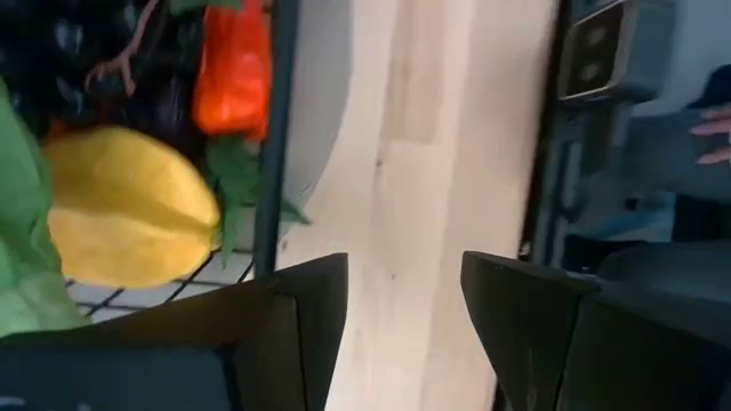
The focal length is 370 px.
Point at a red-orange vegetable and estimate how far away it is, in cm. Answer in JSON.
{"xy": [234, 72], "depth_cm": 17.6}
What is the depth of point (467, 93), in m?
0.239
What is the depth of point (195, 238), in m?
0.181
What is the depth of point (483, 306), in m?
0.097
